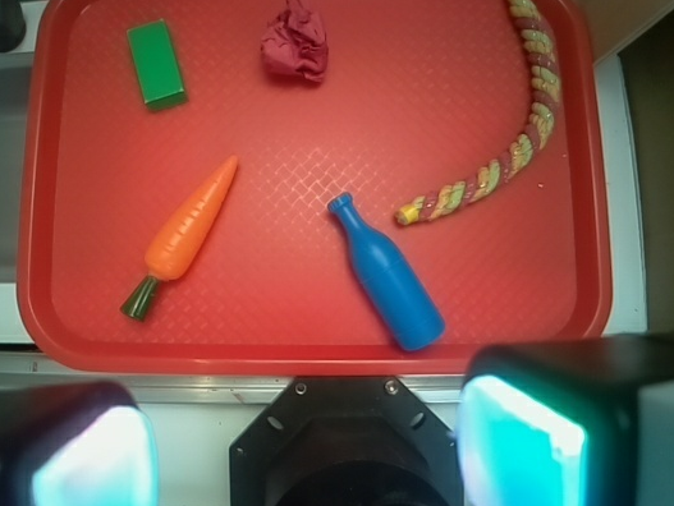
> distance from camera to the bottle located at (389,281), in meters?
That's 0.289 meters.
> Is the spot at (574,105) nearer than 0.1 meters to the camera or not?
No.
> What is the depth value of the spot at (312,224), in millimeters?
The spot at (312,224) sits about 316 millimeters away.
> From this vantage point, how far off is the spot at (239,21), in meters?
I'd say 0.331 meters.
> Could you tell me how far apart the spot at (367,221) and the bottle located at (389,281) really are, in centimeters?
I'd say 5.3 centimeters.
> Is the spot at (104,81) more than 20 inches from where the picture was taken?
No.
